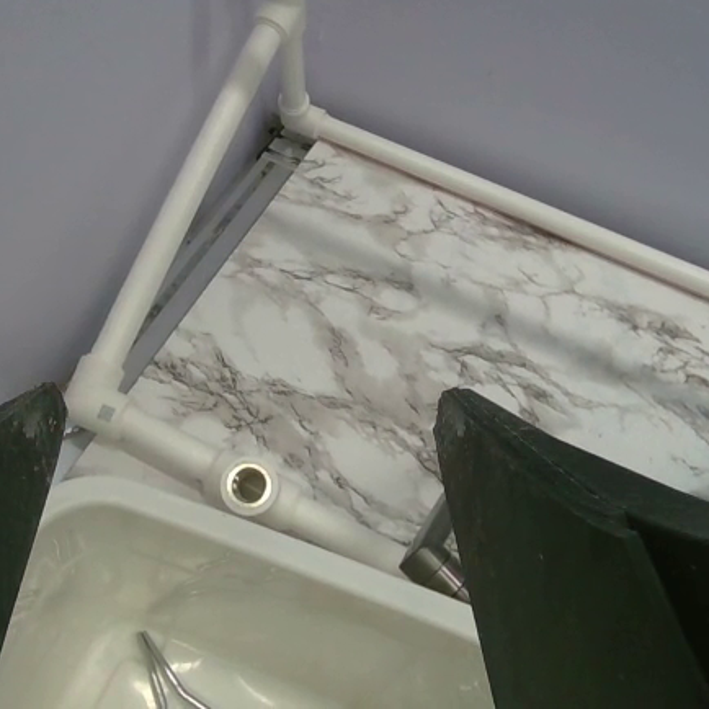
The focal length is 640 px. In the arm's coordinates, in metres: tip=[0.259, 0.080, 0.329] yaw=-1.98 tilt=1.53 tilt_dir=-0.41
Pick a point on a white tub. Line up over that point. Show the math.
White tub: at (265, 619)
Going straight down, the gripper lands at: (196, 658)
Gap right in the image ~ 0.032 m
Gap up in the image ~ 0.004 m
Image right, in the arm's axes = (cos(yaw), sin(yaw)) = (cos(-1.98), sin(-1.98)) = (-0.398, -0.917)
Image up, in the arm's axes = (-sin(yaw), cos(yaw)) = (0.917, -0.398)
Move = gap right * image right + gap up * image up = 0.032 * (-0.398, -0.917) + 0.004 * (0.917, -0.398) = (-0.009, -0.031) m
Target = tip + move = (0.259, 0.080) + (-0.009, -0.031) = (0.250, 0.049) m
Distance to move = sqrt((-0.009)**2 + (-0.031)**2) = 0.032 m
Lined up to begin with (within 0.02 m)? 0.032 >= 0.02, so no
